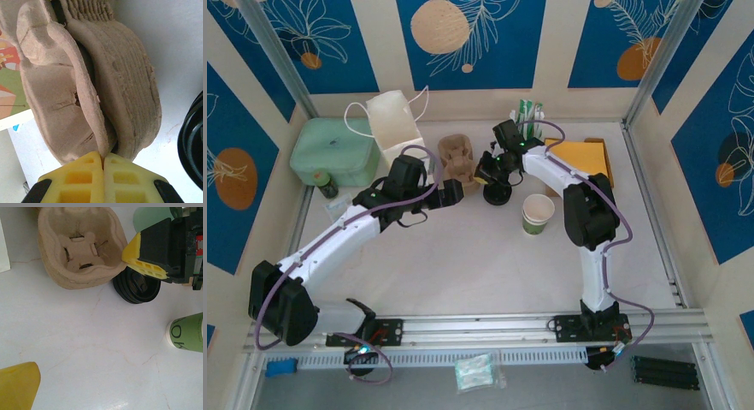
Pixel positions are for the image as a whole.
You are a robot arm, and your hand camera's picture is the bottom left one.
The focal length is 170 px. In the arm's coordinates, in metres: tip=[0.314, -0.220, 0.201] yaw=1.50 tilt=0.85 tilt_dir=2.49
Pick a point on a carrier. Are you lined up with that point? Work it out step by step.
Carrier: at (81, 245)
Going straight down, the gripper lands at: (56, 356)
Error right in the picture ≈ 0.012 m
Error up in the picture ≈ 0.159 m
Picture right, in the arm's axes = (cos(yaw), sin(yaw)) = (cos(1.50), sin(1.50)) = (0.071, 0.997)
Picture up, in the arm's axes = (-sin(yaw), cos(yaw)) = (-0.997, 0.071)
Move = error right × picture right + error up × picture up = 0.012 × (0.071, 0.997) + 0.159 × (-0.997, 0.071) = (-0.158, 0.023) m
Goal = tip + move = (0.314, -0.220) + (-0.158, 0.023) = (0.156, -0.197) m
Length of the move = √((-0.158)² + 0.023²) = 0.160 m
Lined up (within 0.02 m)? 0.160 ≥ 0.02, so no
